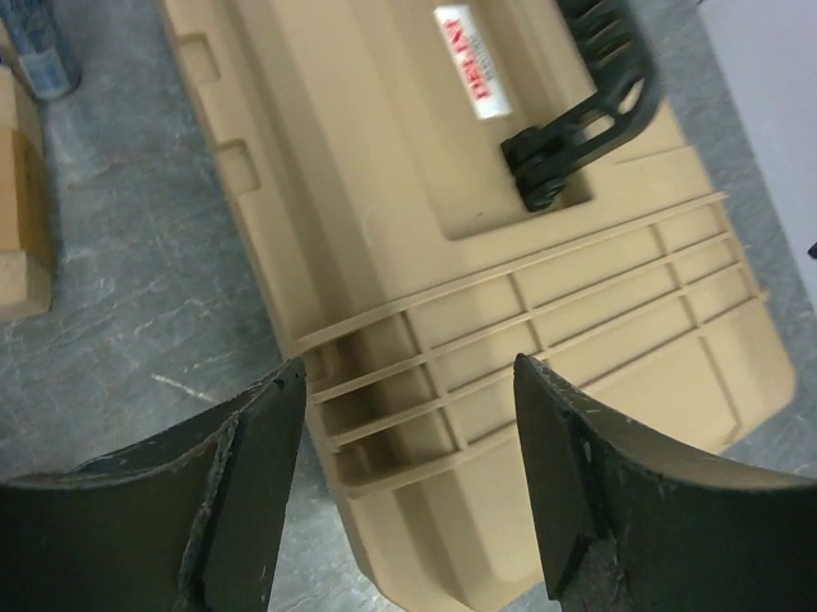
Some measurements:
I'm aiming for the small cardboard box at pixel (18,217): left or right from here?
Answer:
That's left.
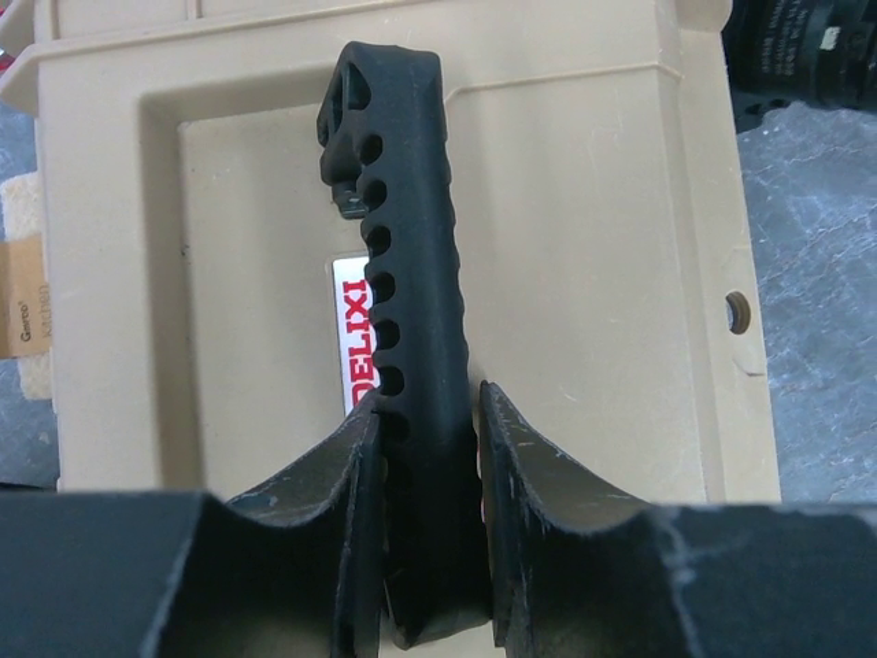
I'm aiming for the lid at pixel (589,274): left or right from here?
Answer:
That's right.
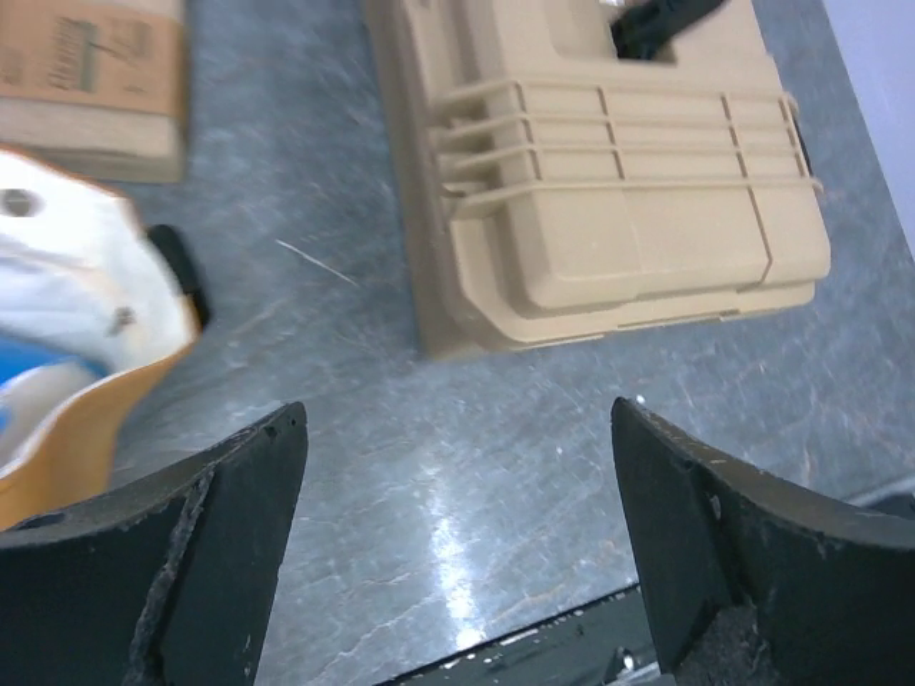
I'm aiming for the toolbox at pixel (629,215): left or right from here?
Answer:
That's right.
